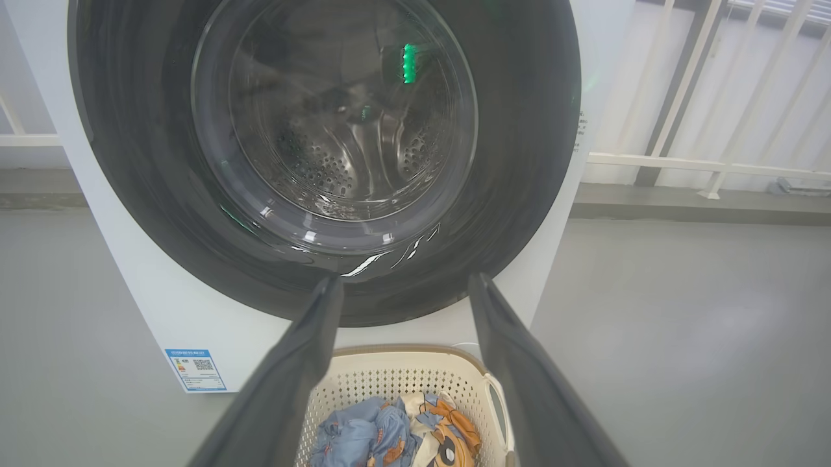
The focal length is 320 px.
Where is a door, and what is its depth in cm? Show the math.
Location: (519, 163)
Edges: (99, 163), (568, 163)
Span in the image = 568 - 99 = 469 px
True span ≈ 48.1 cm
Distance = focal length · true span / span in the image = 320 · 48.1 / 469 = 32.8 cm
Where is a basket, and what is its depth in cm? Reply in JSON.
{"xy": [389, 359], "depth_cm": 51.8}
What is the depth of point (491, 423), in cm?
44.4
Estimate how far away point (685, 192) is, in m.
1.50
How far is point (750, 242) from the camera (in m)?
1.26
